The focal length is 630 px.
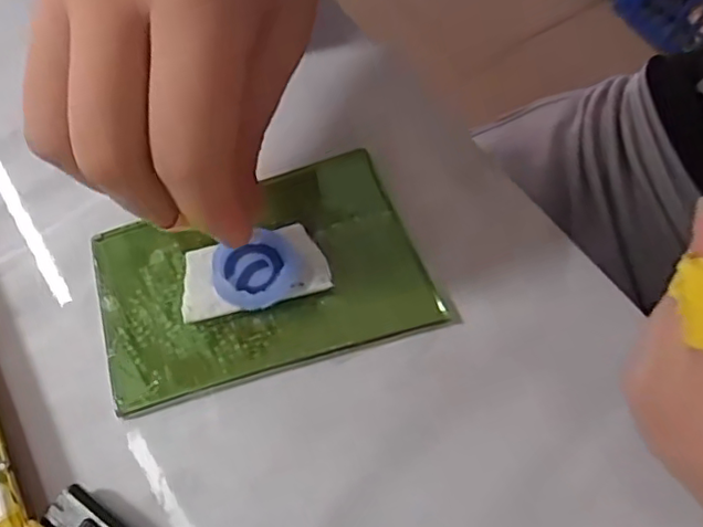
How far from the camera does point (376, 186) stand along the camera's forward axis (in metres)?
0.222

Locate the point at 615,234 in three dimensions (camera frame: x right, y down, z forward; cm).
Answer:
(14.3, -1.5, 38.3)

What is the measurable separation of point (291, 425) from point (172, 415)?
3.6cm

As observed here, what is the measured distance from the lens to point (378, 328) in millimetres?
200

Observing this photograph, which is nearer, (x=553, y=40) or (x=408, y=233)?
(x=408, y=233)

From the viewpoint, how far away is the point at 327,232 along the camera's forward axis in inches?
8.34

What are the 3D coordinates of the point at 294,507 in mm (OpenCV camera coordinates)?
(-17, 70, 177)

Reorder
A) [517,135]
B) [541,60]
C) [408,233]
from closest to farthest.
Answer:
[408,233] → [517,135] → [541,60]

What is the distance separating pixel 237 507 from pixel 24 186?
14.0cm

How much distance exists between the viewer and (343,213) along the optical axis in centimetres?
21.5

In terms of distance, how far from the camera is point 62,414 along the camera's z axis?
183 millimetres

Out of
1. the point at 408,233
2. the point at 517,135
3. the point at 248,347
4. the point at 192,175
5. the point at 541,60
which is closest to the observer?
the point at 192,175

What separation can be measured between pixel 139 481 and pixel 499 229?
0.140m

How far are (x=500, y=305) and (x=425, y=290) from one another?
0.96 inches

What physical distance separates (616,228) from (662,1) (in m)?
0.989

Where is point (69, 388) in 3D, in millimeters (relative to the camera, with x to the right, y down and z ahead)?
(-89, 40, 187)

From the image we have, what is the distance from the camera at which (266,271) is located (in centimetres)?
20.2

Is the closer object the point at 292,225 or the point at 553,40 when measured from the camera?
the point at 292,225

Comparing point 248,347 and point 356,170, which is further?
point 356,170

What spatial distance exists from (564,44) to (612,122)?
892 millimetres

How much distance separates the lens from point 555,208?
39.8 cm

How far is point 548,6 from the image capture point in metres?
1.270

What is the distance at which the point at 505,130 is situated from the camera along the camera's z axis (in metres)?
0.447
